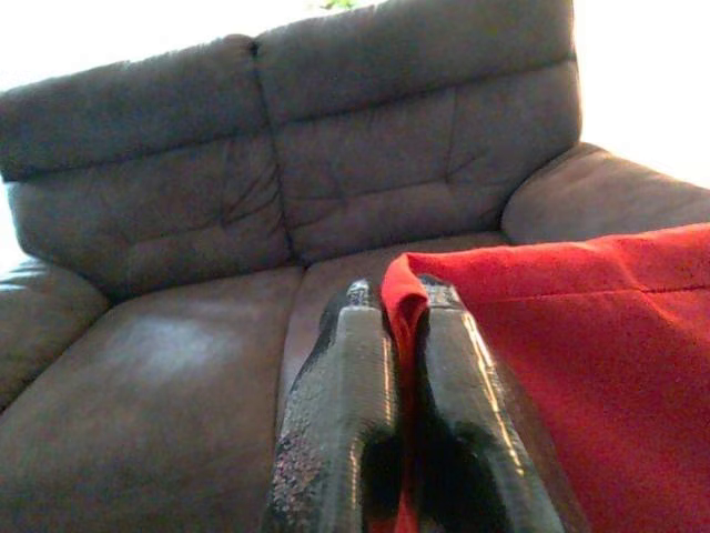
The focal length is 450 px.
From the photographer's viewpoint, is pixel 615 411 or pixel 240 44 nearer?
pixel 615 411

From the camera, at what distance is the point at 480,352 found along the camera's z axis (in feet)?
0.213

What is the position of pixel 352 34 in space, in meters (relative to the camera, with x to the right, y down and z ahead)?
(-0.015, -0.444, 0.877)

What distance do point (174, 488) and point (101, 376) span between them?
255mm

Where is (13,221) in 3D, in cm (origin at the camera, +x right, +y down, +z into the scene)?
(-75.7, -9.2, 98.2)

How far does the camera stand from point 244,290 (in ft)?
2.867

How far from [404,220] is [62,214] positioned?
72.0cm

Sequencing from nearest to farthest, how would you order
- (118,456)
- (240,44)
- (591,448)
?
(591,448)
(118,456)
(240,44)

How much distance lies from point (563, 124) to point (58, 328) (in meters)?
1.059

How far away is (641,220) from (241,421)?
0.625 meters

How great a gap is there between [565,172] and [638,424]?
857 mm

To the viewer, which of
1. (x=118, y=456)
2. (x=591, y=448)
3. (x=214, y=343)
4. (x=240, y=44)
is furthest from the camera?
(x=240, y=44)

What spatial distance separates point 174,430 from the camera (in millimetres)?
610

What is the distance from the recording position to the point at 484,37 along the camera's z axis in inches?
34.45

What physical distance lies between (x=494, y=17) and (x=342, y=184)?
0.433m

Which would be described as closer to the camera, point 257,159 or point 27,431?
point 27,431

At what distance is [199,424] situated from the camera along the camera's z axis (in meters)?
0.610

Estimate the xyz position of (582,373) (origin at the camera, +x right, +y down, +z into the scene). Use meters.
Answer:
(0.045, 0.022, 0.091)

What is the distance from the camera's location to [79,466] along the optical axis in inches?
23.69

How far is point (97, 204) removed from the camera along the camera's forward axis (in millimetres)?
940

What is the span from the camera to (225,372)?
0.672 metres

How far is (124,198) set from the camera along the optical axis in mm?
935

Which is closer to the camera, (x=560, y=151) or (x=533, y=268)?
(x=533, y=268)
